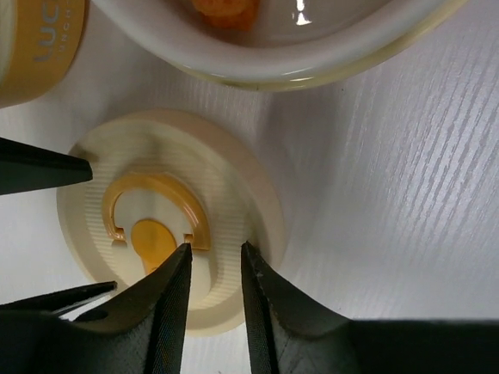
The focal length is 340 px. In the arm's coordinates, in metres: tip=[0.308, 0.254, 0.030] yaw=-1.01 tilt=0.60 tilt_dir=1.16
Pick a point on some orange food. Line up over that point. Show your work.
Orange food: pixel (226, 10)
Spot straight below the gripper: (218, 244)
Error right in the image ≈ 0.011 m
Error up in the image ≈ 0.089 m
Image right, in the arm's axes = (cos(yaw), sin(yaw)) = (cos(-1.01), sin(-1.01)) = (0.532, -0.847)
Image up, in the arm's axes = (-sin(yaw), cos(yaw)) = (0.847, 0.532)
Move = error right × image right + error up × image up = 0.011 × (0.532, -0.847) + 0.089 × (0.847, 0.532) = (0.081, 0.038) m
Goal = tip + move = (0.308, 0.254) + (0.081, 0.038) = (0.389, 0.292) m
Distance to move = √(0.081² + 0.038²) = 0.089 m
Lined up before the move (within 0.02 m)? 0.089 ≥ 0.02, so no
